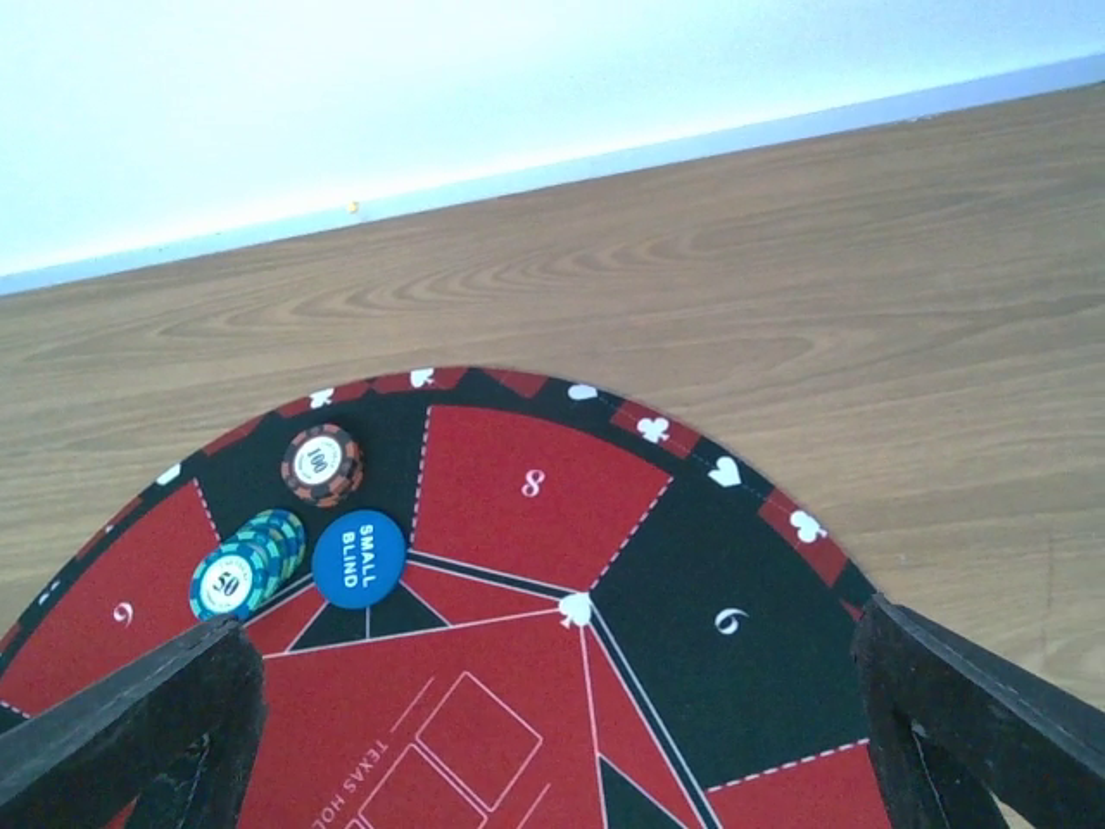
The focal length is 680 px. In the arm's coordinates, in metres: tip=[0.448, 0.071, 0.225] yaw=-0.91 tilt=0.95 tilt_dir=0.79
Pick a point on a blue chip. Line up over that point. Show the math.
Blue chip: at (358, 560)
Going straight down, the gripper lands at: (656, 724)
Offset right in the picture ≈ -0.139 m
Offset up in the picture ≈ 0.076 m
Picture right, in the arm's axes = (cos(yaw), sin(yaw)) = (cos(-0.91), sin(-0.91)) = (0.614, -0.790)
Picture up, in the arm's axes = (-sin(yaw), cos(yaw)) = (0.790, 0.614)
Move = offset right × picture right + offset up × picture up = -0.139 × (0.614, -0.790) + 0.076 × (0.790, 0.614) = (-0.025, 0.156) m
Goal = tip + move = (0.448, 0.071) + (-0.025, 0.156) = (0.423, 0.227) m
Distance to move = √((-0.025)² + 0.156²) = 0.158 m
Already lined up (within 0.02 m)? 0.158 ≥ 0.02, so no
